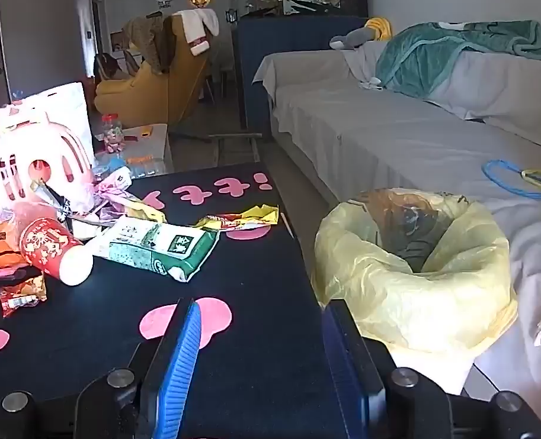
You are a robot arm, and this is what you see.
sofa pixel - (372, 144)
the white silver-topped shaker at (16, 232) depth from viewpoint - Not in the image
